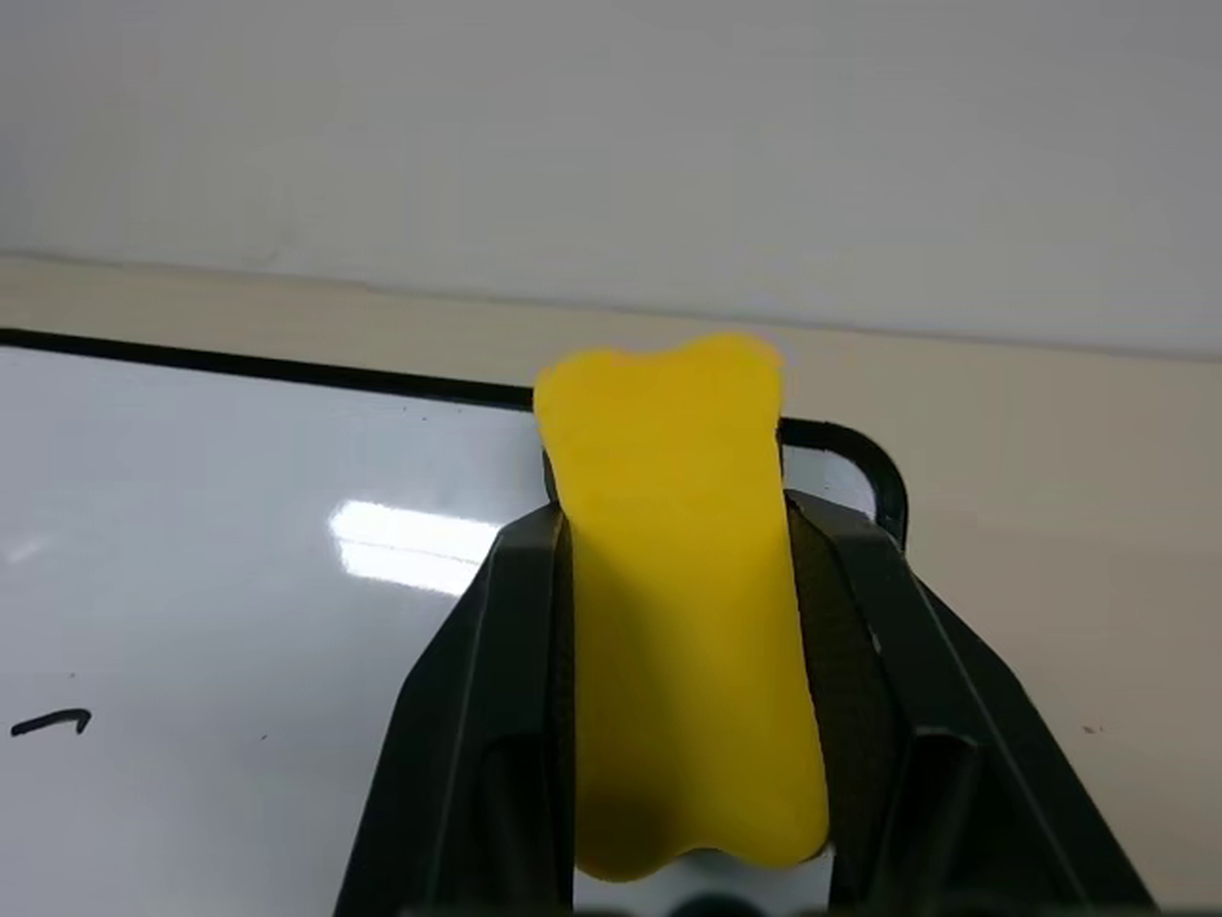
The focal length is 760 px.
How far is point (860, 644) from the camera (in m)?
0.07
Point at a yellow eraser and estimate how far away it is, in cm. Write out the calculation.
Location: (682, 650)
Opposite edges: (658, 352), (704, 846)
Apparent span = sqrt((704 - 658)^2 + (846 - 352)^2) = 496 px
Physical span: about 6.3 cm
Distance from the camera = focal length * physical span / apparent span = 760 * 6.3 / 496 = 9.7 cm
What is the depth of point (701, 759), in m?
0.09
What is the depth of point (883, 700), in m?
0.07
